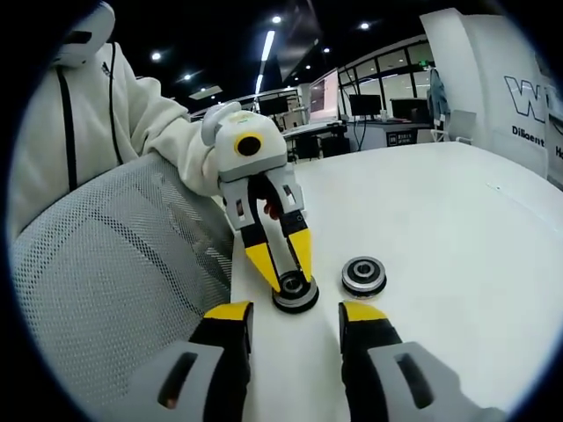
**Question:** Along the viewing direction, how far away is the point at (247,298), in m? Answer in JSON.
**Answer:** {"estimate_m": 0.181}

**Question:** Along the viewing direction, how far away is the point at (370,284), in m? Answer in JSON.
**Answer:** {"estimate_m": 0.144}

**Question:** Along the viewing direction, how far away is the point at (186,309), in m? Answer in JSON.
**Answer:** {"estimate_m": 0.169}

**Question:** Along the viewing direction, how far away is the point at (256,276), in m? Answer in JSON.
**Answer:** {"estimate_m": 0.209}

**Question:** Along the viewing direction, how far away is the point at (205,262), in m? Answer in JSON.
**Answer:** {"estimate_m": 0.250}

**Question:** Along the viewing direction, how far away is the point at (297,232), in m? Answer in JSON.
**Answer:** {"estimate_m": 0.171}

